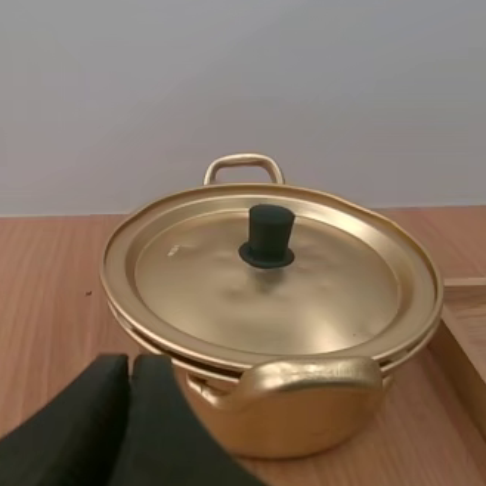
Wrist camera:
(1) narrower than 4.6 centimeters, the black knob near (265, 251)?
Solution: yes
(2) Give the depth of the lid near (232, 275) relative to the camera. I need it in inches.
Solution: approximately 11 inches
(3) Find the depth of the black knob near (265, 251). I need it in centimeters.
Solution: approximately 29 centimeters
